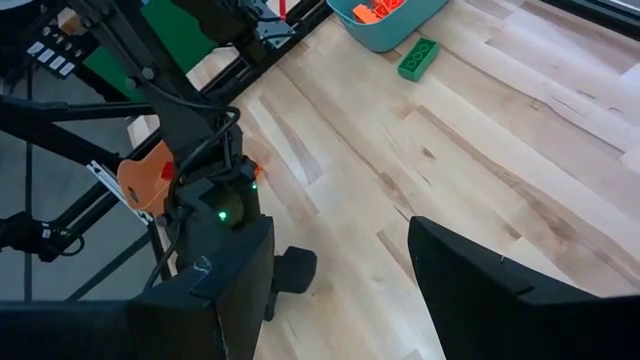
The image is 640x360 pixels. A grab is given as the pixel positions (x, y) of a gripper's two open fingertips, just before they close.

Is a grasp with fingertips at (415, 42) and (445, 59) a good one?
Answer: No

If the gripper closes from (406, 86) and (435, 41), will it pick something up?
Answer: Yes

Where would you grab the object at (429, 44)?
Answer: [[412, 84], [440, 46]]

